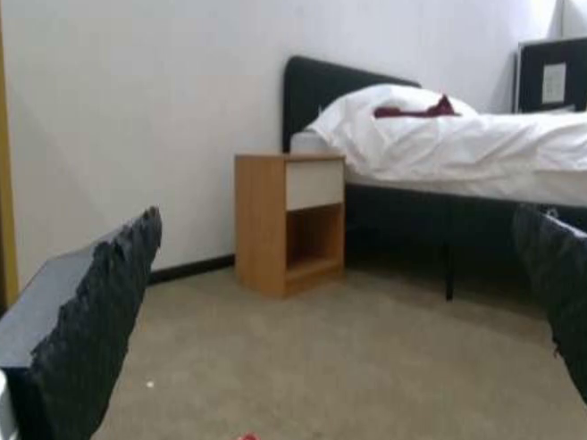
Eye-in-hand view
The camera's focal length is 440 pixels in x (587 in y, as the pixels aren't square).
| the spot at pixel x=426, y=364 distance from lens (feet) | 4 |
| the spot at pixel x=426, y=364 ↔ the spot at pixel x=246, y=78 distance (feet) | 5 |
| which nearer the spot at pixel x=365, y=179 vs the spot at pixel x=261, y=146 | spot at pixel x=365, y=179 |
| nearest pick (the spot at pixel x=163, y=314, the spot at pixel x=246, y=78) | spot at pixel x=163, y=314 |
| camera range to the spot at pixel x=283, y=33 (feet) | 8 |
